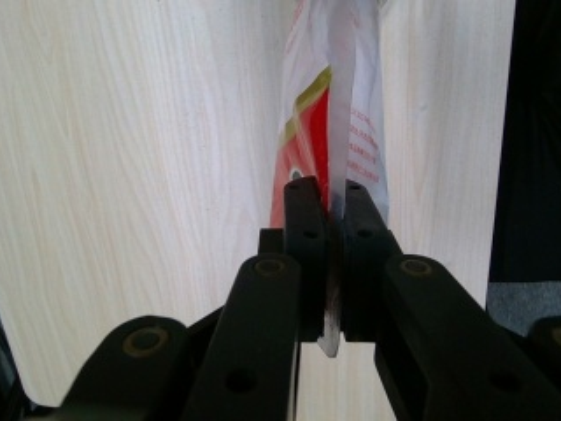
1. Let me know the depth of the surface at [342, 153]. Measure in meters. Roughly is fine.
About 0.09 m.
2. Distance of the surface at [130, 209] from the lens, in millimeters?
About 421 mm.
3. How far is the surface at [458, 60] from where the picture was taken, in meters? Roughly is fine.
About 0.31 m.
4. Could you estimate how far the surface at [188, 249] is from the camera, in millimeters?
About 420 mm.
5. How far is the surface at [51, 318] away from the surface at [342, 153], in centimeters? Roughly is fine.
About 53 cm.
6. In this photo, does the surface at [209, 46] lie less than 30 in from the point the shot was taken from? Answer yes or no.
Yes.
